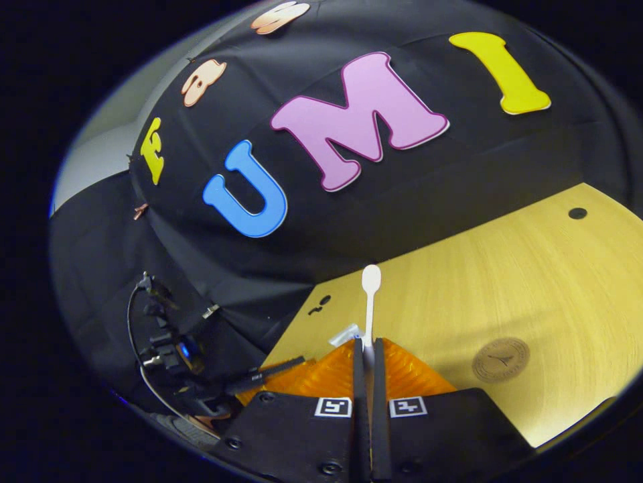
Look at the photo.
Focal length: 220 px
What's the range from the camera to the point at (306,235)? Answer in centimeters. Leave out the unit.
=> 69.5
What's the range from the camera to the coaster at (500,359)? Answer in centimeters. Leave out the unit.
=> 17.9
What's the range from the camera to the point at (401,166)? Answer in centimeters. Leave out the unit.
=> 46.7
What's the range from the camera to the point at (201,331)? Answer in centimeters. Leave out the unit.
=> 85.3
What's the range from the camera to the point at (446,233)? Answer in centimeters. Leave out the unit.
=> 54.4
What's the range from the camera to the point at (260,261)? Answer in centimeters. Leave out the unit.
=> 82.8
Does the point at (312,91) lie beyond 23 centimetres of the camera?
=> Yep.
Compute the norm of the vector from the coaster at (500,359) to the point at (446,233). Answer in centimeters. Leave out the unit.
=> 44.2
